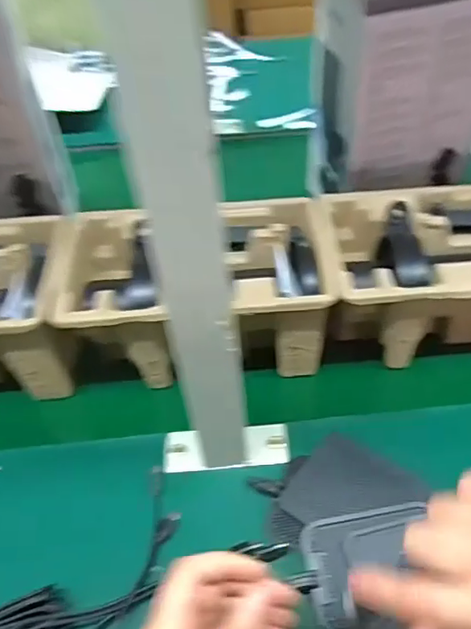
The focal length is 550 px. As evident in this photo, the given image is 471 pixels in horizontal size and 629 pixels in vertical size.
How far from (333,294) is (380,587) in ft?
0.793

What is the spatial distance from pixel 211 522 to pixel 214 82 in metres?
0.747

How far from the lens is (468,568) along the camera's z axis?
0.221m

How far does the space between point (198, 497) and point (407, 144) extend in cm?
42.7

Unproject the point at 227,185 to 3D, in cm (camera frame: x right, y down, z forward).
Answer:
(-0.9, -18.0, 82.6)

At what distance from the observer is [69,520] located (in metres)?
0.478

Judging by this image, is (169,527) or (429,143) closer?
(169,527)

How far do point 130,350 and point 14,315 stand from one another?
97mm

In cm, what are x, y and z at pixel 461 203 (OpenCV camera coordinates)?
(22.0, -10.5, 53.3)

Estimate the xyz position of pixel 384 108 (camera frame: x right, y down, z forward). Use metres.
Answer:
(0.149, -0.200, 0.564)

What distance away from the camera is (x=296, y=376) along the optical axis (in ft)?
1.718

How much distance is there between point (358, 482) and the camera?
1.365 feet

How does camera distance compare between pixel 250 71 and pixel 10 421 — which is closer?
pixel 10 421

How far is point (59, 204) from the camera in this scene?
25.90 inches

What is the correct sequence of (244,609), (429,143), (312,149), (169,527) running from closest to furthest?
1. (244,609)
2. (169,527)
3. (429,143)
4. (312,149)

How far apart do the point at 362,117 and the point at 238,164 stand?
0.925 feet

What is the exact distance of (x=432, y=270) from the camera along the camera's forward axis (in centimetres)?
45.9

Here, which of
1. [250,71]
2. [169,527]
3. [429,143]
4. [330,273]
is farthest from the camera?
[250,71]

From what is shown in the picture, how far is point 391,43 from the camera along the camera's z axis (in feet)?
1.721

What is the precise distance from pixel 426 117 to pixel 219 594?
50.5 cm

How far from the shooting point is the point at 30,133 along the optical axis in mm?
624

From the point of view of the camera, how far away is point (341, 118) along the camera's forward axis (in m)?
0.596

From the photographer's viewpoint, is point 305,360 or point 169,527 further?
point 305,360
